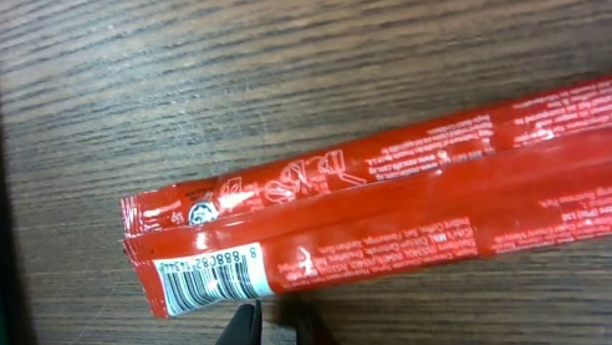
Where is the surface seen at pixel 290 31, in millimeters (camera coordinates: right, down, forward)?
(-4, -31, 90)

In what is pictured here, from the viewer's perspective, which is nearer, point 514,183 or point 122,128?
point 514,183

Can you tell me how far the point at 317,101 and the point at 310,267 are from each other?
0.036m

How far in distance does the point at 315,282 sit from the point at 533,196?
0.043m

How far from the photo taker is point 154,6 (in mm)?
97

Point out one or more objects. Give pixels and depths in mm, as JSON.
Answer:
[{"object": "long red snack packet", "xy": [419, 189], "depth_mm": 76}]

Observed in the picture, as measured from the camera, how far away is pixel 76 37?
104 mm

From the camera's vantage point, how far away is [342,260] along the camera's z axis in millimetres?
80

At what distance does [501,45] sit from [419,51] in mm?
15

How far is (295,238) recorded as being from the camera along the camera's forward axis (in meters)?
0.082

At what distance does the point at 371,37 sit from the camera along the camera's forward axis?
86 mm

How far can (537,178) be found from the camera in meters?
0.071

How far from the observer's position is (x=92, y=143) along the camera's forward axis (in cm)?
10.8

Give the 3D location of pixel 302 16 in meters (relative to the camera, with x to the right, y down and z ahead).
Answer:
(-0.001, -0.034, 0.089)

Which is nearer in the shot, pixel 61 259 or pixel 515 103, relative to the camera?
pixel 515 103

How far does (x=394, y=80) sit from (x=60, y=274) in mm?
111

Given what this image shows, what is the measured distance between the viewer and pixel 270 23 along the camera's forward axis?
9.1cm
